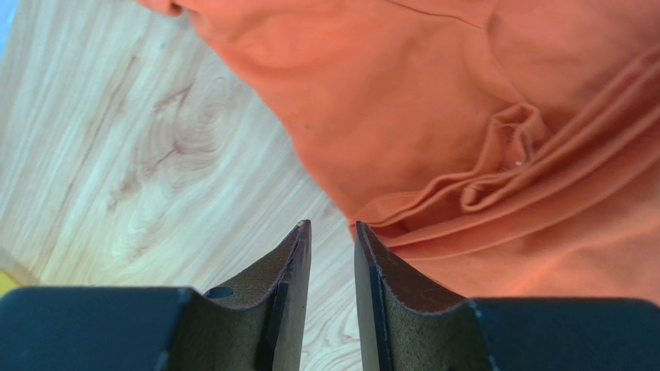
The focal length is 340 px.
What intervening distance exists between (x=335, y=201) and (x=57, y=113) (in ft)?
0.74

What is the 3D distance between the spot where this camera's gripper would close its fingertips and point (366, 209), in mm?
53

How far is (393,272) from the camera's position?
0.09 metres

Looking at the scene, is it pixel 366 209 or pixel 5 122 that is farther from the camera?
pixel 5 122

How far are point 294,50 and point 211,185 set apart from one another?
0.11m

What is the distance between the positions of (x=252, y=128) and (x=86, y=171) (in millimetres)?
152

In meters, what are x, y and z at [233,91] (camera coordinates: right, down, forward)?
(-0.064, -0.061, 0.211)

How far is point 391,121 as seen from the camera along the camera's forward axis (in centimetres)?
18.5

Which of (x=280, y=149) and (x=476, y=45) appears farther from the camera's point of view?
(x=280, y=149)

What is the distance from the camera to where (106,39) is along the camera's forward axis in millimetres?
224

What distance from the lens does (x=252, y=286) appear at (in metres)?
0.08

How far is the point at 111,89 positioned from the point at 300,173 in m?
0.15

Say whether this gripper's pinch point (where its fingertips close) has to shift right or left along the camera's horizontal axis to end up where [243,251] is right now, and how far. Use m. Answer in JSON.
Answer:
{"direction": "left", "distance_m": 0.066}

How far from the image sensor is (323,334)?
0.805ft

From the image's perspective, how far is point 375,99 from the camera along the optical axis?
0.18 m

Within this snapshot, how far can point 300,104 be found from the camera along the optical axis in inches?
7.60

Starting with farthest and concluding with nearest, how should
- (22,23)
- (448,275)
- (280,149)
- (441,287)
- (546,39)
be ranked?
1. (22,23)
2. (280,149)
3. (448,275)
4. (546,39)
5. (441,287)

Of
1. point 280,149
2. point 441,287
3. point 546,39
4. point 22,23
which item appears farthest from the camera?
point 22,23

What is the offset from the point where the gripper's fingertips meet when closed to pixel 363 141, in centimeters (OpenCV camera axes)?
(1.7, -4.6, 4.2)

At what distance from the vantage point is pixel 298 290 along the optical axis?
3.70 inches

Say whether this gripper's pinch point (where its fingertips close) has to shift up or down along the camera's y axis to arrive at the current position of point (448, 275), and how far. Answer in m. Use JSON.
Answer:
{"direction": "down", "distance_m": 0.031}

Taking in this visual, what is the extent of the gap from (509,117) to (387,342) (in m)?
0.15

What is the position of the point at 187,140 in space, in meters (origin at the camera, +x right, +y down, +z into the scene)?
(-0.101, -0.033, 0.229)

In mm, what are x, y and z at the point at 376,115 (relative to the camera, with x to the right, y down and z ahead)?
(23, -41, 186)

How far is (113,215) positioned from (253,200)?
0.13 m

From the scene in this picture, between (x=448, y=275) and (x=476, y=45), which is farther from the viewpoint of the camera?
(x=448, y=275)

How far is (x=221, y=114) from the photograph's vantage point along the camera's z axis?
217 millimetres
